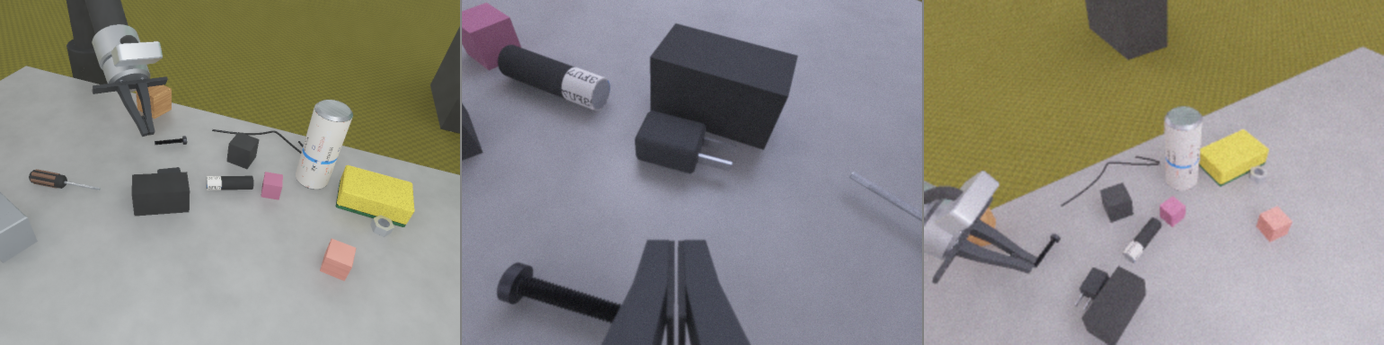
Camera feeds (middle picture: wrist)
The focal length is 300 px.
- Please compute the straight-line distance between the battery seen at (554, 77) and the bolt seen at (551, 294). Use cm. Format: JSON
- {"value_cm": 12.5}
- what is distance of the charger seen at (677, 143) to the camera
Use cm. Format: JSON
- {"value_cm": 15.7}
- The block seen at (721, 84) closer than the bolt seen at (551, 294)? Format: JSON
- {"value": false}
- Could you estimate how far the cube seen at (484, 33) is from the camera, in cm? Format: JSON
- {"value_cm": 18.8}
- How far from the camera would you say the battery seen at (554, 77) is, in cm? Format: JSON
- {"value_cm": 17.9}
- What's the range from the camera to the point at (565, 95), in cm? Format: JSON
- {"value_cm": 18.3}
